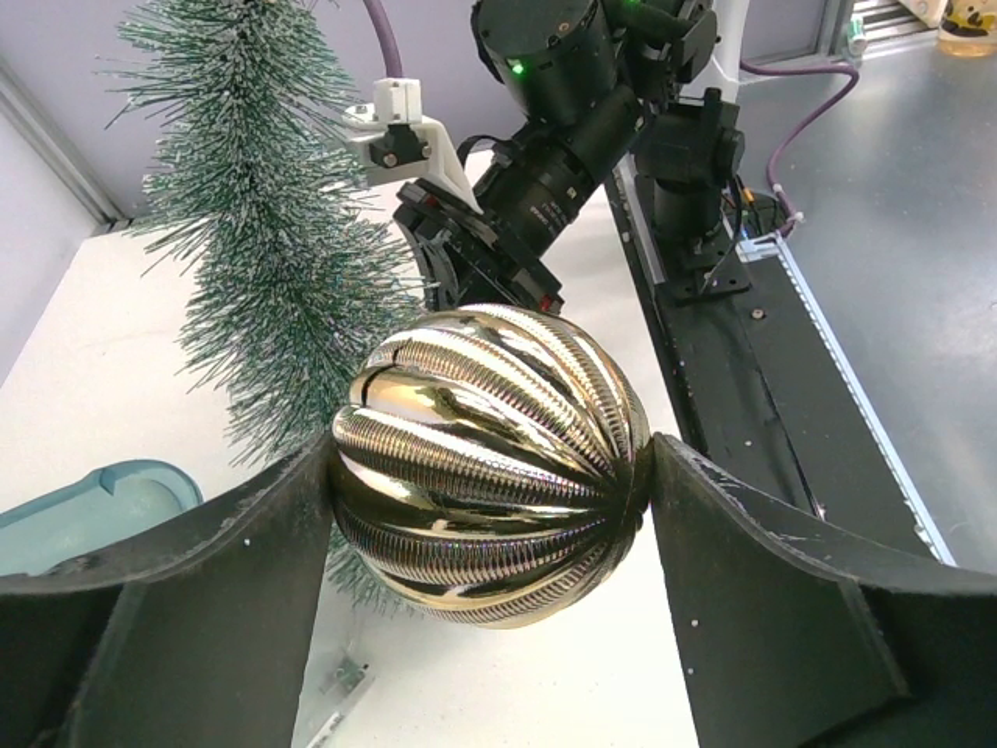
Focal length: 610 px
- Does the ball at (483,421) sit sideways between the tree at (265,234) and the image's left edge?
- No
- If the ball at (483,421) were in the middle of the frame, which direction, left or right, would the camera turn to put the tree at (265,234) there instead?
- Left
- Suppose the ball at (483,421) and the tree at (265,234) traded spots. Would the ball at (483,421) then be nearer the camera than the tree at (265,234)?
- No
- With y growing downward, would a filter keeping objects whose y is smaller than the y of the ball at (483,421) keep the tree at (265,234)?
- Yes
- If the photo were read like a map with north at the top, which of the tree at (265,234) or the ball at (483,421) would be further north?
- The tree
